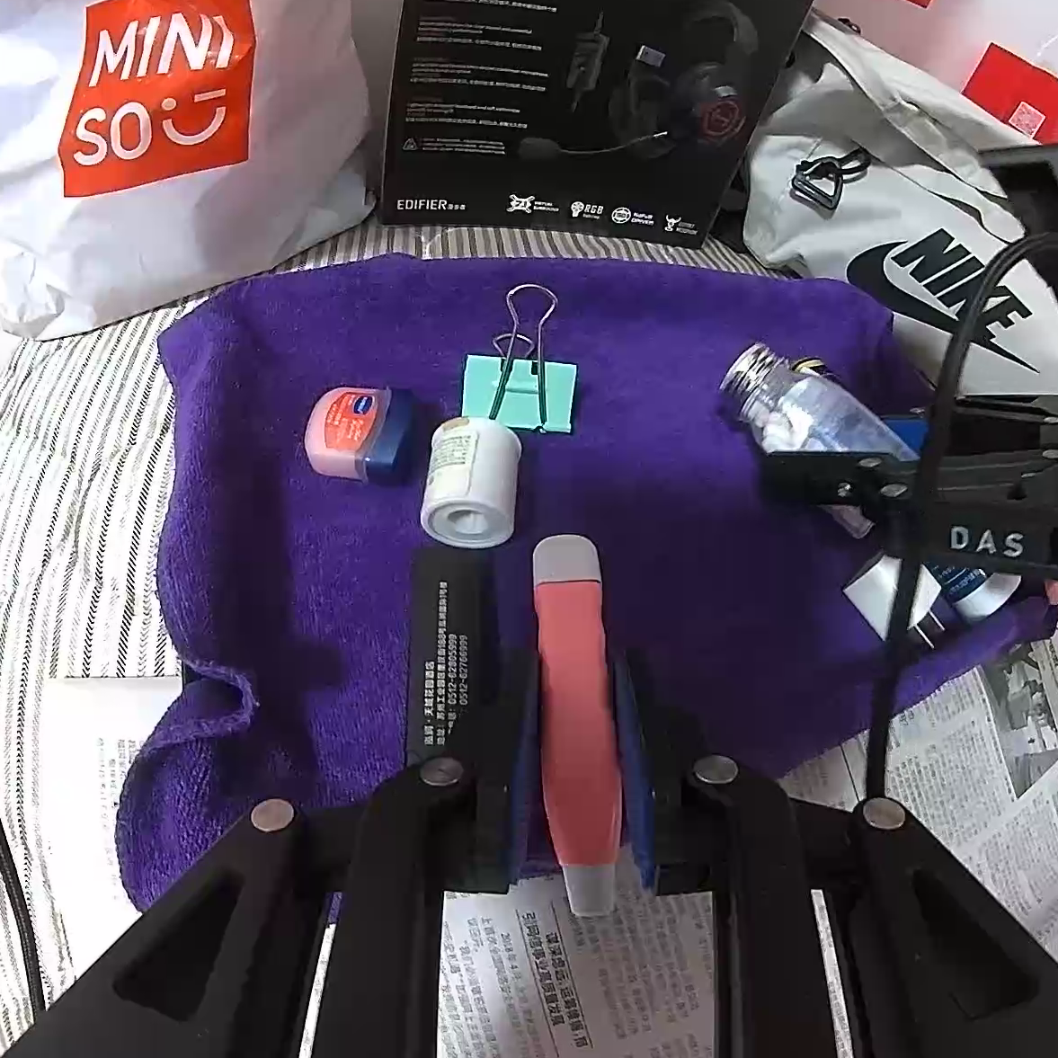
[request] Tell me how long the white roll is, end to end. No need to be exact.
[reply] Best guess, 41 mm.
[request] Which object lies further away from the lens, the grey Nike bag or the black headset box?
[reply] I think the grey Nike bag.
[request] Depth of the pink-lidded tin from the viewer? No need to be exact.
[reply] I'd say 169 mm.
[request] If you measured from the camera, would the green binder clip or the black bar be closer?
[reply] Looks like the black bar.
[request] Tell which is farther away: the white roll or the purple towel.
[reply] I'd go with the purple towel.
